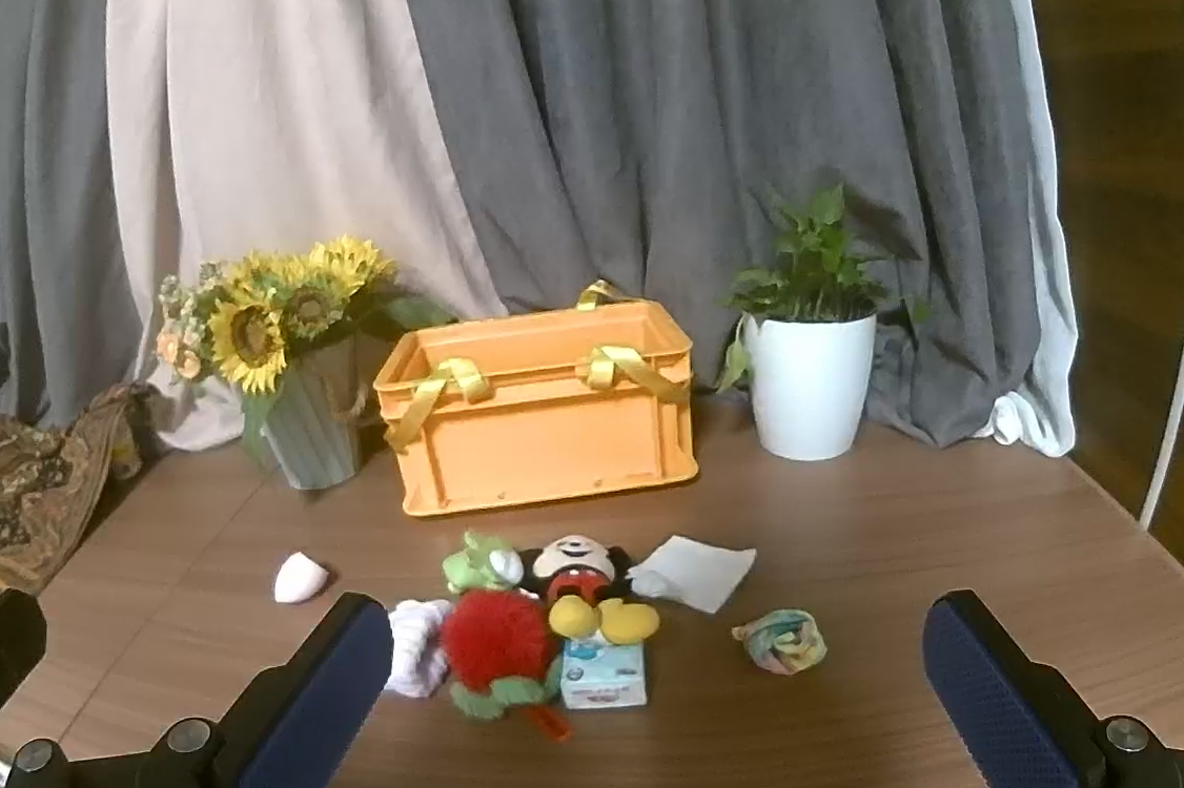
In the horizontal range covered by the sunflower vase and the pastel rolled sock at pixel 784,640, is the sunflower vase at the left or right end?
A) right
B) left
B
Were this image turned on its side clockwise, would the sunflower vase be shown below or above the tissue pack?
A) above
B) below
A
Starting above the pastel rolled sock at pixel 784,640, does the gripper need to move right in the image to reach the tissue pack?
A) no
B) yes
A
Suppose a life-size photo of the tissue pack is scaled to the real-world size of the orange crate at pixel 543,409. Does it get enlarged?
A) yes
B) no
A
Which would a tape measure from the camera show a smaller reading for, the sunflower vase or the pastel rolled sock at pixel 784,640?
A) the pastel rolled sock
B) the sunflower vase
A
